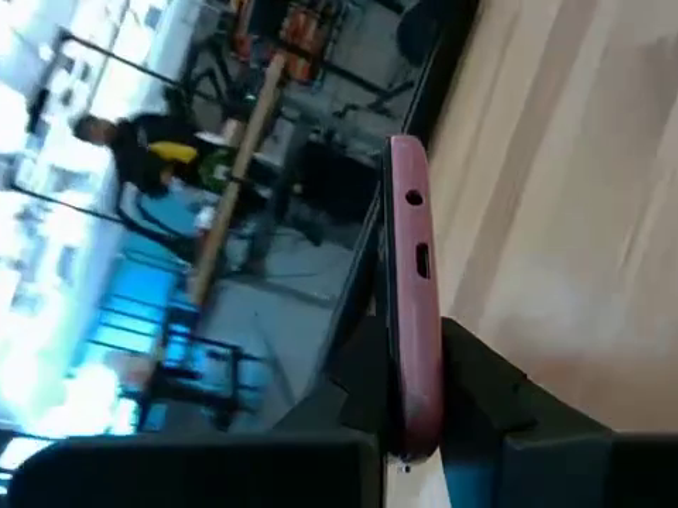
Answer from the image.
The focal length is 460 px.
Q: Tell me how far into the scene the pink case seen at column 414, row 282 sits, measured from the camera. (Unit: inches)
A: 3.5 inches
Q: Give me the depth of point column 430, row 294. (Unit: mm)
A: 87 millimetres
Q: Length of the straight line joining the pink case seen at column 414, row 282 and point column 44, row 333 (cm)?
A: 425.8 centimetres
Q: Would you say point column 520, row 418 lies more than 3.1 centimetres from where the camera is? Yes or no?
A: yes
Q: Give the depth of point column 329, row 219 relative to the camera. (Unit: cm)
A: 267.6 centimetres
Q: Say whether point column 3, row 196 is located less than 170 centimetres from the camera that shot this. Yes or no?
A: no
